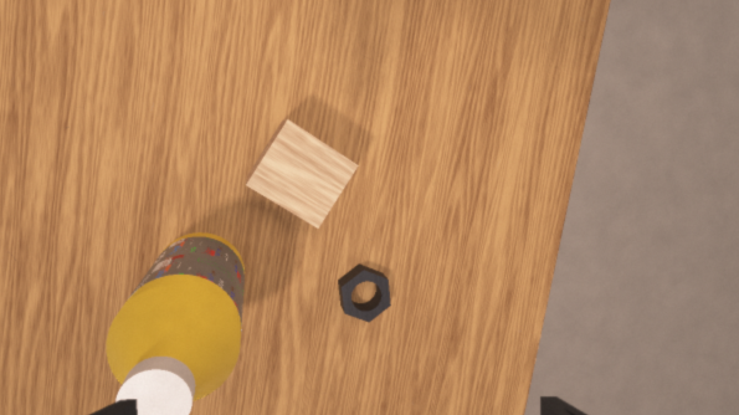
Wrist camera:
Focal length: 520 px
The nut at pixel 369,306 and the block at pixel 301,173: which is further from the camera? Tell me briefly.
The nut.
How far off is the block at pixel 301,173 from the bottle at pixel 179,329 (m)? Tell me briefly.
The distance is about 0.133 m.
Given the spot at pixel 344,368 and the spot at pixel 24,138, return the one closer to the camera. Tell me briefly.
The spot at pixel 24,138 is the nearer one.
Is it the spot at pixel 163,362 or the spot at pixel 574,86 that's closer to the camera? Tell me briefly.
I'd say the spot at pixel 163,362.
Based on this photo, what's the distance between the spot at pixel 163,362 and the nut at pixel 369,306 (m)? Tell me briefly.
~0.224 m
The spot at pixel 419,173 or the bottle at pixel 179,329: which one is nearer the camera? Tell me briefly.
That's the bottle at pixel 179,329.
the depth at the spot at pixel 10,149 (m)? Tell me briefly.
Depth: 0.370 m.
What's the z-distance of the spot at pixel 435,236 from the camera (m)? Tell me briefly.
0.447 m.
